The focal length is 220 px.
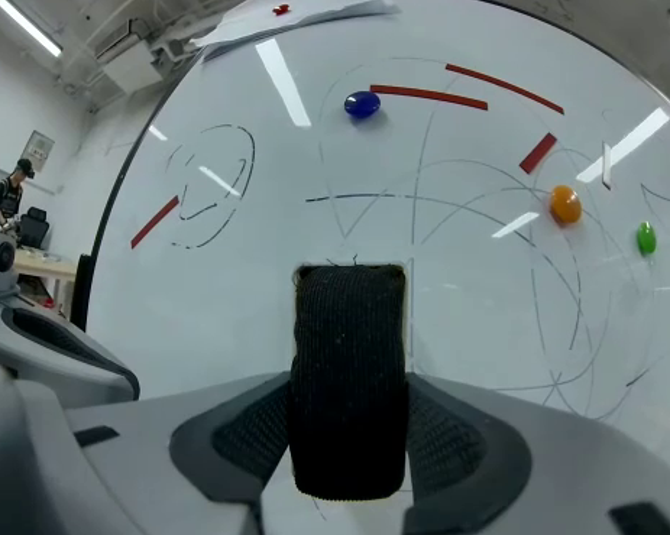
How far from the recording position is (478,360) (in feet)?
0.37

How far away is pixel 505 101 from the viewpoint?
0.14 m

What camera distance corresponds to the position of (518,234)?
12.0cm

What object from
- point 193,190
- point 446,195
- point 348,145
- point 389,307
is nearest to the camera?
point 389,307

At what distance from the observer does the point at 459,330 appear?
0.390 ft

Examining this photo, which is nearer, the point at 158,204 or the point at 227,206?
the point at 227,206

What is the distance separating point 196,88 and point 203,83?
0.49 inches

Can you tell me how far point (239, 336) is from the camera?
0.481ft

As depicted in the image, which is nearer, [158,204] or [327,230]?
[327,230]

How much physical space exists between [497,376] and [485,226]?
0.323 feet

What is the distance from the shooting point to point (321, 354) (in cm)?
9.2

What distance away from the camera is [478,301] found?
0.12 meters

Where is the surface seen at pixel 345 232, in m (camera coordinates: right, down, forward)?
(0.007, -0.024, 0.144)

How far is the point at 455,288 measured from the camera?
124mm

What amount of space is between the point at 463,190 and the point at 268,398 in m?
0.17

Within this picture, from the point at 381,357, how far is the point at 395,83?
22.2 centimetres

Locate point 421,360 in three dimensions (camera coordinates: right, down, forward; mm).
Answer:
(52, 57, 120)
